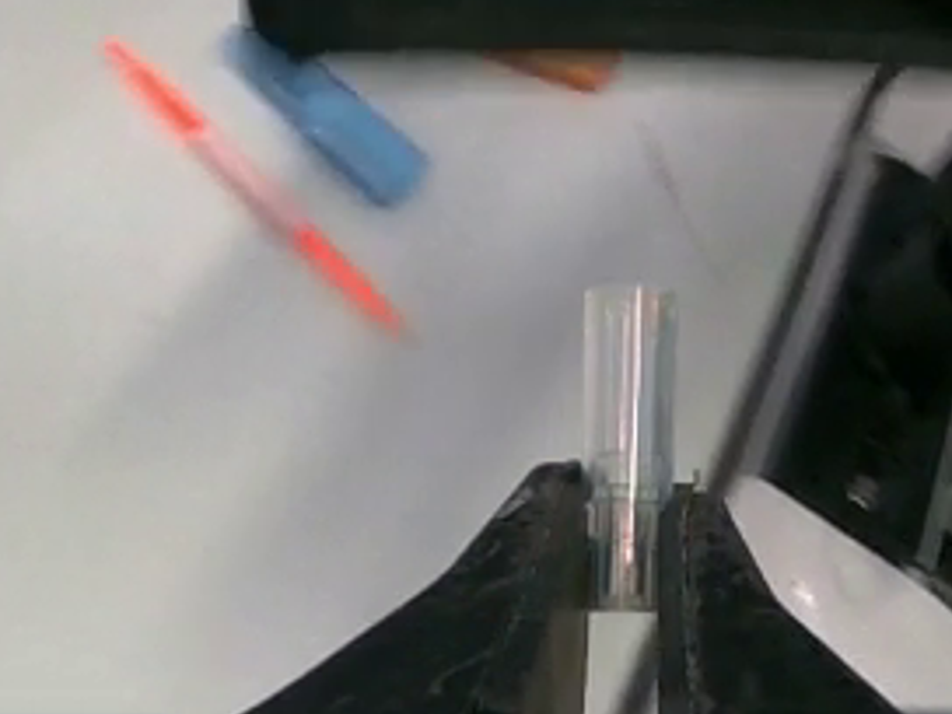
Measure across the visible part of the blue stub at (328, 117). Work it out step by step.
Actual size ~ 8.7 cm
Edge pixels: (231, 34), (414, 191)
Size in the image = sqrt((414 - 231)**2 + (191 - 34)**2) = 241 px
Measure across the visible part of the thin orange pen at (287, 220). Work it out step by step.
Actual size ~ 14.1 cm
Edge pixels: (108, 42), (398, 331)
Size in the image = sqrt((398 - 108)**2 + (331 - 42)**2) = 409 px
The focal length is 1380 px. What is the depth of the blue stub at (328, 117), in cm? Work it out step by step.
Distance = focal length * actual size / size in the image = 1380 * 8.7 / 241 = 49.8 cm
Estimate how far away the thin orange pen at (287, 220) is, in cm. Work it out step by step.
Distance = focal length * actual size / size in the image = 1380 * 14.1 / 409 = 47.6 cm
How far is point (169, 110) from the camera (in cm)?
47.0
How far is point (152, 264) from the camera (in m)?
0.442
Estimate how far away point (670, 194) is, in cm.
57.5
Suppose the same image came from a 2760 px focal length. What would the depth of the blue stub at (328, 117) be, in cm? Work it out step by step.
Distance = focal length * actual size / size in the image = 2760 * 8.7 / 241 = 99.6 cm
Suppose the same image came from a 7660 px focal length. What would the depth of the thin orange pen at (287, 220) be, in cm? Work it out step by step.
Distance = focal length * actual size / size in the image = 7660 * 14.1 / 409 = 264.1 cm
